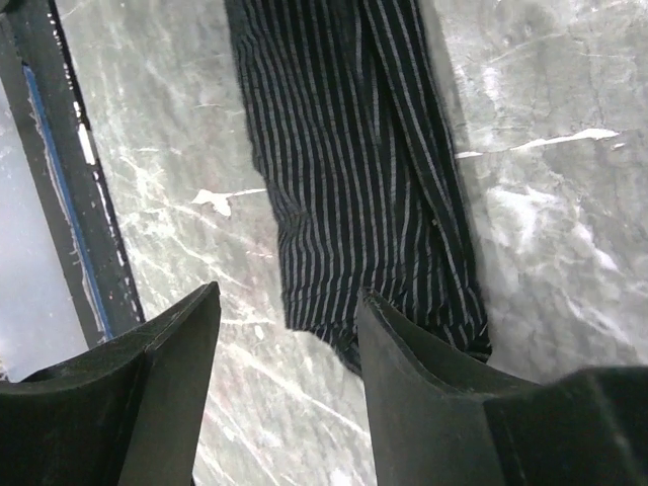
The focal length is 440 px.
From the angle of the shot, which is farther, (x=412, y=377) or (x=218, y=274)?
(x=218, y=274)

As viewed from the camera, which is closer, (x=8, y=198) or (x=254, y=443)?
(x=254, y=443)

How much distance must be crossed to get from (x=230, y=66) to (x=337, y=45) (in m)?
0.07

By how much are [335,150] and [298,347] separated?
11.9cm

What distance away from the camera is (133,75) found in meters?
0.27

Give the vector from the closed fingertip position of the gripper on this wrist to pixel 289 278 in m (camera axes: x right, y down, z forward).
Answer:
(-0.005, 0.000, 0.070)

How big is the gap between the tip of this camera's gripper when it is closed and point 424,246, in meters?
0.06

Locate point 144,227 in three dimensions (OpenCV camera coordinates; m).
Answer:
(-0.131, -0.011, 0.312)

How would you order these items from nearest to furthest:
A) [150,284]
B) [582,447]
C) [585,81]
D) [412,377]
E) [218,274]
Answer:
[582,447] < [412,377] < [585,81] < [218,274] < [150,284]

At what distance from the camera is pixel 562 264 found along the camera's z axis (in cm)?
15.6

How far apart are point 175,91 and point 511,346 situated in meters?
0.22

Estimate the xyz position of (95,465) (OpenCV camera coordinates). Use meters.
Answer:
(-0.033, 0.032, 0.062)

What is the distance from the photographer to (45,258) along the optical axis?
0.44 m

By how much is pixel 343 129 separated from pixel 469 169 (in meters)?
0.05

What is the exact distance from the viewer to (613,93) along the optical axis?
0.13 metres

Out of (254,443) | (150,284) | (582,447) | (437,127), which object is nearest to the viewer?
(582,447)

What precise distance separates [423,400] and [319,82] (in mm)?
146

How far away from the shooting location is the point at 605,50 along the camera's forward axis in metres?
0.13

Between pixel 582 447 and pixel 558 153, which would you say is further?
pixel 558 153

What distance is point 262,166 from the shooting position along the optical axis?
20.9 cm

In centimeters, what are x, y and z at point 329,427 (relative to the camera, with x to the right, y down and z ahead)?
(0.3, 10.6, 25.2)

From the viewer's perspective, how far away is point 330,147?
18.4 centimetres

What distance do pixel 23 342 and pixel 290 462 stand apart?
1.594 ft

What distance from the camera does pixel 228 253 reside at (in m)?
0.26

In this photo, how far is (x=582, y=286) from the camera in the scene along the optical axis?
154 millimetres

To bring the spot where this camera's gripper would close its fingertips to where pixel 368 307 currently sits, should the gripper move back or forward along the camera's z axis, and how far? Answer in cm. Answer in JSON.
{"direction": "back", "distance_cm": 2.5}

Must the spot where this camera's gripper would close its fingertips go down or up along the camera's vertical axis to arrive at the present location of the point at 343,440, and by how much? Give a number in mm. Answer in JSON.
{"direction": "down", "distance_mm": 93}
